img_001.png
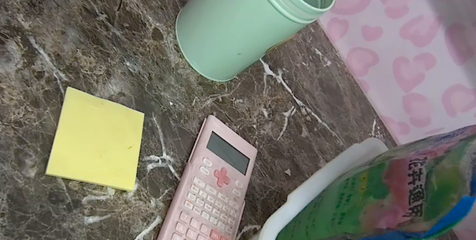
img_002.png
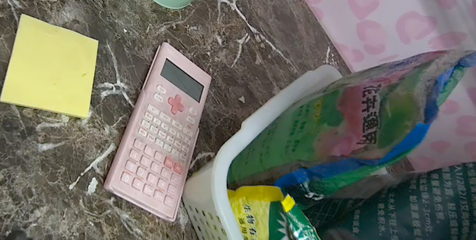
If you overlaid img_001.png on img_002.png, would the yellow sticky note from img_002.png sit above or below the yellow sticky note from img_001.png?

above

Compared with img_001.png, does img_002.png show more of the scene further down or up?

down

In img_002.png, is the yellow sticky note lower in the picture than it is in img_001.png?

no

